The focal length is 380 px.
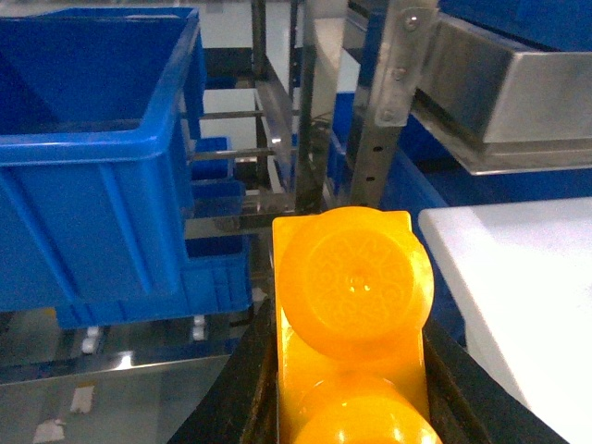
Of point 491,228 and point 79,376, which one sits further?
point 79,376

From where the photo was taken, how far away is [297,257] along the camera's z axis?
72mm

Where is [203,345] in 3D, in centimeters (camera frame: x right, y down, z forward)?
(-21.8, 25.2, 80.2)

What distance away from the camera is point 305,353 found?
7.5 centimetres

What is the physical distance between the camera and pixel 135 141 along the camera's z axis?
255 millimetres

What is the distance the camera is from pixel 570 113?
29.9 centimetres

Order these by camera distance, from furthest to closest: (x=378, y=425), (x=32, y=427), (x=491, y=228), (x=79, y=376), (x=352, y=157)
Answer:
(x=32, y=427) → (x=79, y=376) → (x=352, y=157) → (x=491, y=228) → (x=378, y=425)

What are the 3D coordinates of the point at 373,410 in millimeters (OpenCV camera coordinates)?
(12, 32, 66)

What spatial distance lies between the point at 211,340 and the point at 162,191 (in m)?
0.595

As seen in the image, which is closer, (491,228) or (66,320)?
(491,228)

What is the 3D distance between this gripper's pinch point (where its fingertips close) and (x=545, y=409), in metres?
0.261

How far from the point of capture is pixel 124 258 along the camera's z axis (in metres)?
0.309

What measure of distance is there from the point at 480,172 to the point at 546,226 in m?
0.131

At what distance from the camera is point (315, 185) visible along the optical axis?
0.468m

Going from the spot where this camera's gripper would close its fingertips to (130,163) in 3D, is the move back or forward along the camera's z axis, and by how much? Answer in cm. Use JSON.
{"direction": "forward", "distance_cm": 16.1}

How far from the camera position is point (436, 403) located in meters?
0.071

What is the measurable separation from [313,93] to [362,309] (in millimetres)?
350

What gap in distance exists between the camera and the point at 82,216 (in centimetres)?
27.5

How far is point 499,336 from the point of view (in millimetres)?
308

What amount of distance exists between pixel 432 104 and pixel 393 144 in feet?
0.228

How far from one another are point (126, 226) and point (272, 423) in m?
0.253

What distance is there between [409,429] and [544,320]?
324 millimetres

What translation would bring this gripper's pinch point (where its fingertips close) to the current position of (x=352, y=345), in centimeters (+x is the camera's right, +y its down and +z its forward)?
(0.0, -0.1, -3.0)

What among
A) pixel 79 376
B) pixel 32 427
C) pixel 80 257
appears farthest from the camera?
pixel 32 427

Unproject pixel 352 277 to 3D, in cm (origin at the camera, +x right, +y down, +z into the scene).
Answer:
(0.9, 0.9, 6.9)

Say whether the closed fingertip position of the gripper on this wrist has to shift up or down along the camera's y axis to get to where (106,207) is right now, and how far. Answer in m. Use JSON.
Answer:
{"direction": "up", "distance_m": 0.038}

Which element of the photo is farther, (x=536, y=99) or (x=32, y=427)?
(x=32, y=427)
